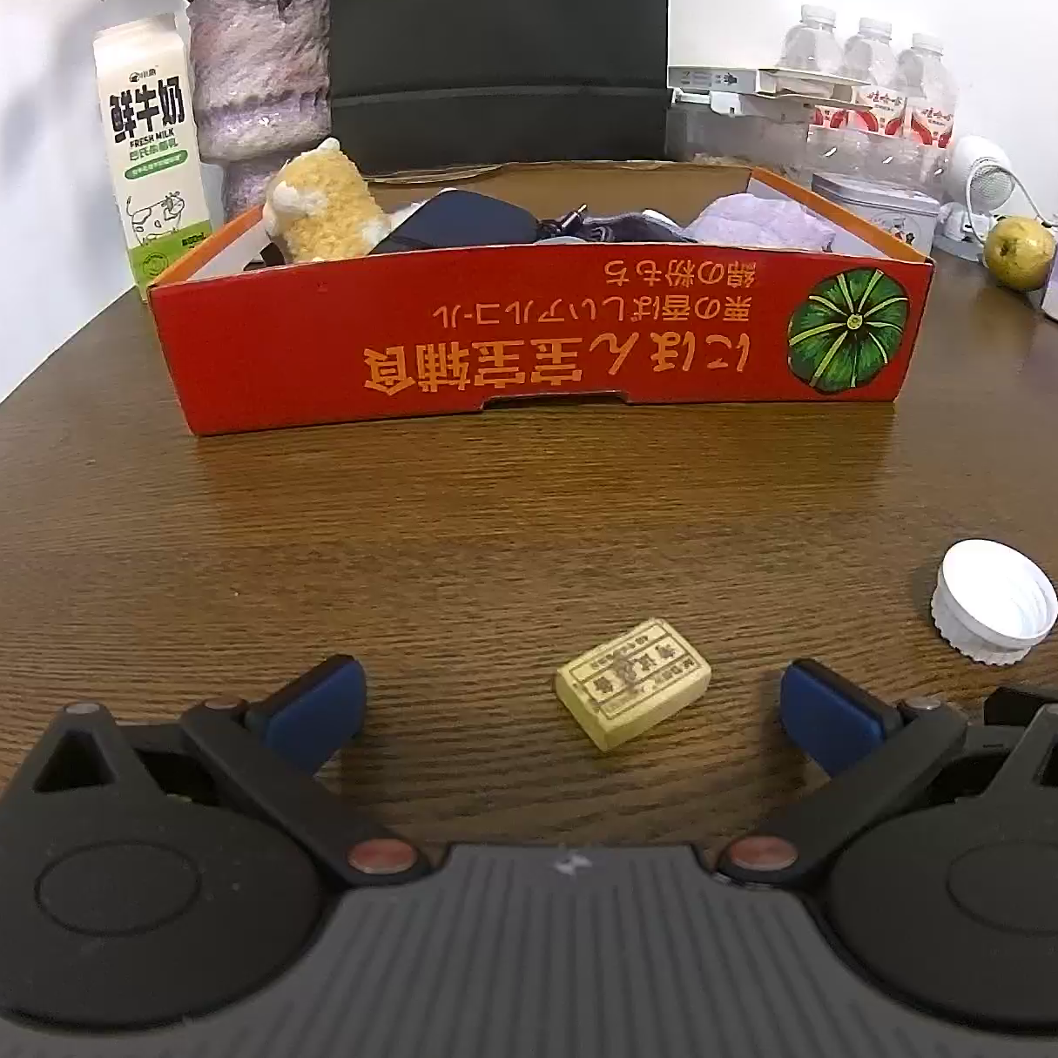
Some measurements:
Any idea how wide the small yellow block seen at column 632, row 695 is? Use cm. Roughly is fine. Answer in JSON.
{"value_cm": 2}

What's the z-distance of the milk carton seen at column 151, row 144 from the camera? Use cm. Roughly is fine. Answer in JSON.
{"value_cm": 35}

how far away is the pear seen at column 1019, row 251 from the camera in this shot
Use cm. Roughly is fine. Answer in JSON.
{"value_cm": 43}

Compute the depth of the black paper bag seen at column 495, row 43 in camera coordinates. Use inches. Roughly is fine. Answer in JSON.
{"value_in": 15}

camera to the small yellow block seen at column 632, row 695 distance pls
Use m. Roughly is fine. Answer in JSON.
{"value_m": 0.14}

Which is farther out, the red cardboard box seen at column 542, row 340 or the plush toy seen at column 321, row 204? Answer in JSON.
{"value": "plush toy"}

